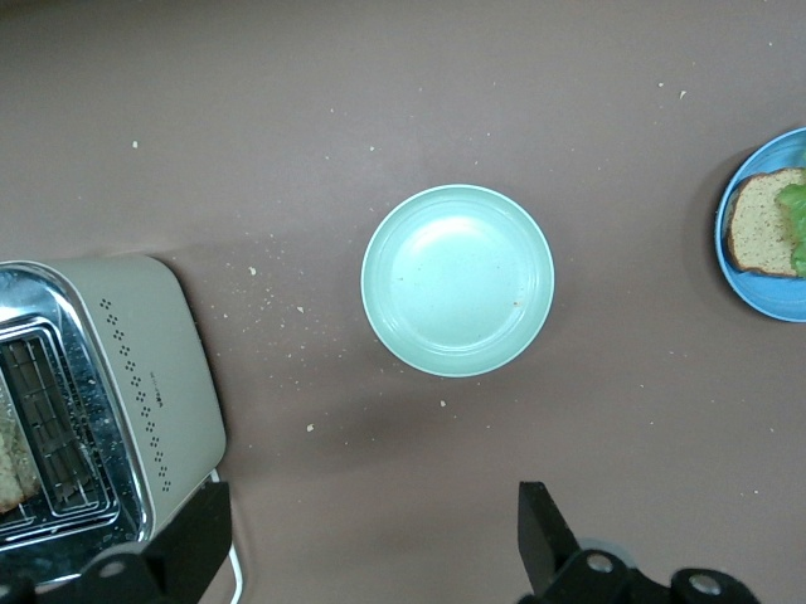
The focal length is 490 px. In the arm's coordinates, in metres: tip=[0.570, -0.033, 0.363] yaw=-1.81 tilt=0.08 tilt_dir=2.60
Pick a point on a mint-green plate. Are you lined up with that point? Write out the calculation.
Mint-green plate: at (457, 273)
Where the gripper would land: (405, 310)
Offset right in the picture ≈ 0.056 m
Offset up in the picture ≈ 0.038 m
Picture right, in the arm's axes = (cos(yaw), sin(yaw)) = (cos(-1.81), sin(-1.81)) = (-0.237, -0.972)
Picture up, in the arm's axes = (-sin(yaw), cos(yaw)) = (0.972, -0.237)
Move = offset right × picture right + offset up × picture up = 0.056 × (-0.237, -0.972) + 0.038 × (0.972, -0.237) = (0.024, -0.063) m
Target = tip + move = (0.570, -0.033) + (0.024, -0.063) = (0.594, -0.096) m
Length of the move = √(0.024² + (-0.063)²) = 0.067 m
Lined up (within 0.02 m)? 0.067 ≥ 0.02, so no
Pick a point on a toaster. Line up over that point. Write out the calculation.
Toaster: at (110, 409)
Where the gripper would land: (405, 310)
Offset right in the picture ≈ -0.215 m
Offset up in the picture ≈ -0.041 m
Picture right, in the arm's axes = (cos(yaw), sin(yaw)) = (cos(-1.81), sin(-1.81)) = (-0.237, -0.972)
Picture up, in the arm's axes = (-sin(yaw), cos(yaw)) = (0.972, -0.237)
Move = offset right × picture right + offset up × picture up = -0.215 × (-0.237, -0.972) + (-0.041) × (0.972, -0.237) = (0.011, 0.219) m
Target = tip + move = (0.570, -0.033) + (0.011, 0.219) = (0.581, 0.186) m
Length of the move = √(0.011² + 0.219²) = 0.219 m
Lined up before the move (within 0.02 m)? 0.219 ≥ 0.02, so no
